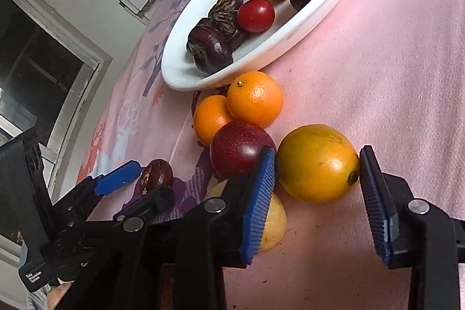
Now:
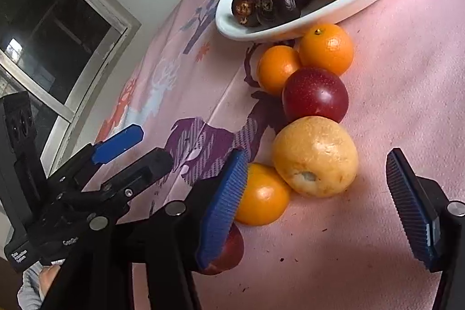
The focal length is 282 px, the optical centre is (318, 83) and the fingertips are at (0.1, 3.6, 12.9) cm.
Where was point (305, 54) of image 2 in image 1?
[232, 107]
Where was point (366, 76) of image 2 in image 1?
[297, 122]
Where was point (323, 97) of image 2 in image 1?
[247, 154]
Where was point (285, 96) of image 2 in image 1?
[212, 154]
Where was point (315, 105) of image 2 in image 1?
[239, 164]
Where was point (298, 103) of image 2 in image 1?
[224, 161]
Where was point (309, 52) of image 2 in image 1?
[234, 105]
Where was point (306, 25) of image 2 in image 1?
[238, 72]
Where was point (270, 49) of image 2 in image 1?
[204, 100]
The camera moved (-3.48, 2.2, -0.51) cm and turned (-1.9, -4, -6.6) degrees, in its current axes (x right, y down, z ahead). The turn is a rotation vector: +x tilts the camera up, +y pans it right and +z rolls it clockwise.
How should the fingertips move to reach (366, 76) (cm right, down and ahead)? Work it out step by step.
In image 1: (297, 122)
Lens distortion: small
Without the rotation = (297, 122) rotated by (1.9, 4, 6.6) degrees = (313, 111)
Disparity in x = 313 - 366 = -53 px
Pixels from centre = 313 - 318 = -5 px
Depth = (focal length * move right - pixels from centre * move ahead) / disparity = (282 * (-3.48) - (-5) * (-0.51)) / (-53) = (-981.36 - 2.55) / (-53) = -983.91 / (-53) = 18.6 cm
Right of the camera = (x - centre x) * depth / focal length = (366 - 318) * 18.6 / 282 = 3.2 cm
Down from the camera = (y - centre y) * depth / focal length = (76 - 83) * 18.6 / 282 = -0.5 cm
From the fingertips = (right, down, depth) - fingertips = (3.2, -0.5, 18.6) - (0.1, 3.6, 12.9) = (3.1, -4.1, 5.7) cm
Between the fingers? no
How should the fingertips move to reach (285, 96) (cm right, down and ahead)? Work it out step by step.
In image 1: (212, 154)
Lens distortion: too large to triangulate
Depth: about 16.1 cm
Right of the camera = (x - centre x) * depth / focal length = (285 - 318) * 16.1 / 282 = -1.9 cm
Down from the camera = (y - centre y) * depth / focal length = (96 - 83) * 16.1 / 282 = 0.7 cm
From the fingertips = (right, down, depth) - fingertips = (-1.9, 0.7, 16.1) - (0.1, 3.6, 12.9) = (-2.0, -2.9, 3.2) cm
Between the fingers? no
